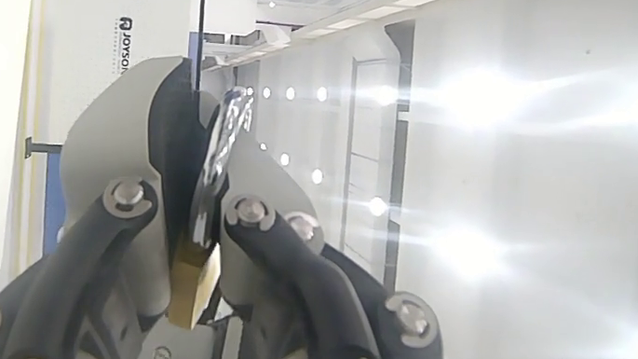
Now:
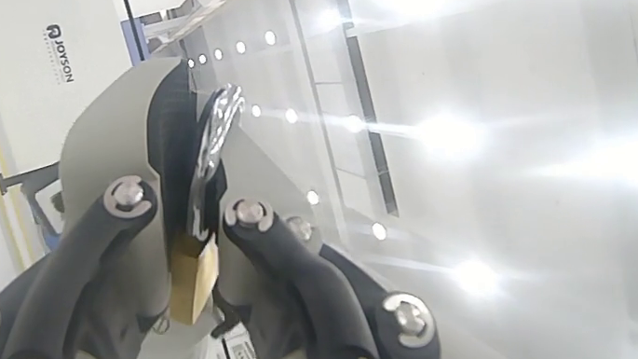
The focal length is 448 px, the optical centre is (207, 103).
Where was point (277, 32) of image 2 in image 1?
[330, 90]
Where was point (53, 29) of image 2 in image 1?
[125, 21]
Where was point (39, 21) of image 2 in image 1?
[115, 10]
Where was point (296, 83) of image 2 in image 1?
[333, 146]
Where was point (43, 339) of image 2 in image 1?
on the gripper
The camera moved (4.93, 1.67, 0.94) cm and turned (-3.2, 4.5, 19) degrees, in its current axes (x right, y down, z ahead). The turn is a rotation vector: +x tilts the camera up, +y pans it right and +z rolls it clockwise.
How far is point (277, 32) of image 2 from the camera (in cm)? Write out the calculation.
Match in image 1: (330, 90)
Lens distortion: small
Without the rotation = (330, 90) rotated by (3.2, -4.5, -19) degrees = (279, 33)
Parallax in x = 279 - 277 = 2 px, too small to triangulate
Estimated depth ~ 600.4 cm
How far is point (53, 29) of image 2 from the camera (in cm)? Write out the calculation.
Match in image 1: (125, 21)
Lens distortion: small
Without the rotation = (125, 21) rotated by (3.2, -4.5, -19) degrees = (60, 32)
Parallax in x = 60 - 53 = 7 px, too small to triangulate
Estimated depth ~ 300.2 cm
